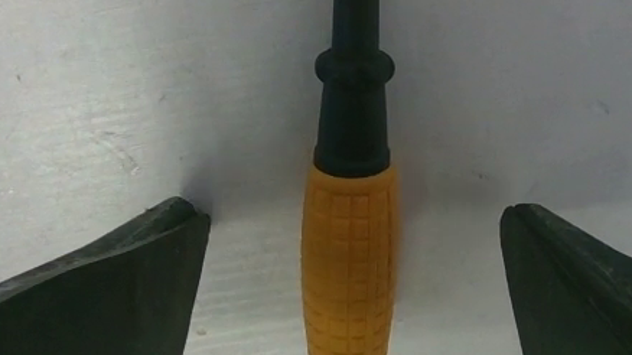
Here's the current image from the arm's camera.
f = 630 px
Please estimate the fingertips' distance from the screwdriver.
approx 17 mm
